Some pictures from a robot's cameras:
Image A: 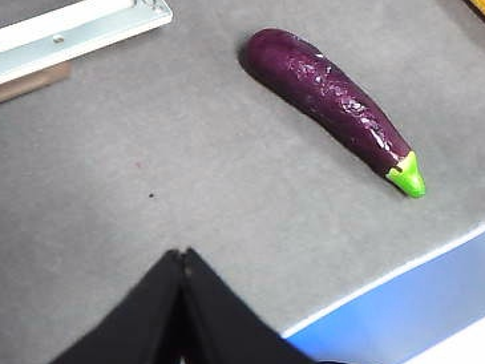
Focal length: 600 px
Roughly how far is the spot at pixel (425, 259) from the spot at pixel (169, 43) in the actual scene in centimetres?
About 25.0 centimeters, straight-line.
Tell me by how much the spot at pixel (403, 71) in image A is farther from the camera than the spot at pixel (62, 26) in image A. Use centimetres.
My estimate is 10.1 centimeters.
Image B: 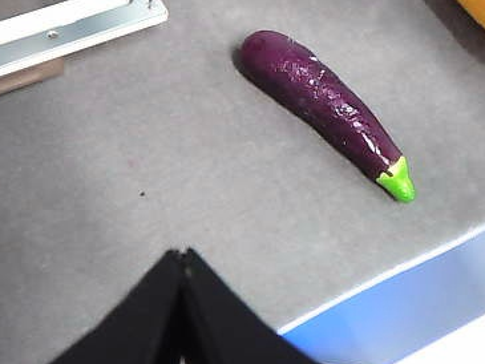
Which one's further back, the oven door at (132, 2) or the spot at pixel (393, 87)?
The spot at pixel (393, 87) is further away.
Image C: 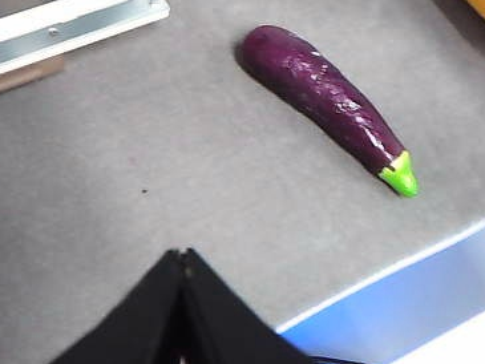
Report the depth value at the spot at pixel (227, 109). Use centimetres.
About 45.8 centimeters from the camera.
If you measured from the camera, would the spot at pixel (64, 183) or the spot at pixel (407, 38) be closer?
I'd say the spot at pixel (64, 183).
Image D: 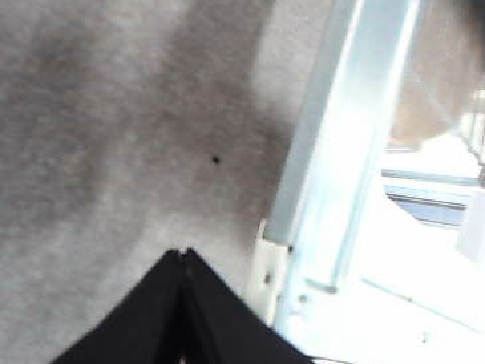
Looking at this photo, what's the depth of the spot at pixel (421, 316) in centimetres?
17.1 centimeters.
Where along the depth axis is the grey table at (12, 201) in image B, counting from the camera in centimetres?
Maybe 39.4 centimeters.
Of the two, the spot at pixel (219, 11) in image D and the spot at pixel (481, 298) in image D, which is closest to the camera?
The spot at pixel (219, 11) in image D is in front.
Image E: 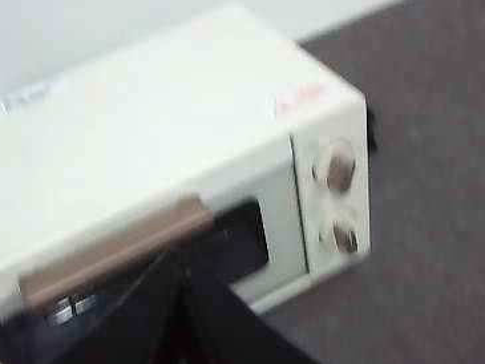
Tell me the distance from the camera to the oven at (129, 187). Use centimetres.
Approximately 42.0 centimeters.
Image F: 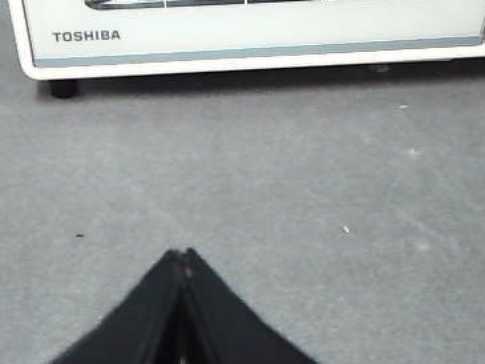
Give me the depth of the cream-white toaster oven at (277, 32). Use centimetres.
37.7 centimeters from the camera.
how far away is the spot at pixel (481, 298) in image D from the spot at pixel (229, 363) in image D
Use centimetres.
Just about 16.5 centimeters.
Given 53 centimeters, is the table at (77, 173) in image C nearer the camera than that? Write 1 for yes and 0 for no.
1
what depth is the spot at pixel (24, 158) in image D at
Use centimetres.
Maybe 11.7 centimeters.
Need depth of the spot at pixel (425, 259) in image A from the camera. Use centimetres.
About 44.8 centimeters.
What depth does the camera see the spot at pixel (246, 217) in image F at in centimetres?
Its depth is about 31.1 centimeters.
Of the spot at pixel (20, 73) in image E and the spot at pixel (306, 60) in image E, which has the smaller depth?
I'd say the spot at pixel (306, 60) in image E.
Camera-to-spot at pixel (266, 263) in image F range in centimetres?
28.7 centimeters.
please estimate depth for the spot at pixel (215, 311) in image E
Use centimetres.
About 10.0 centimeters from the camera.
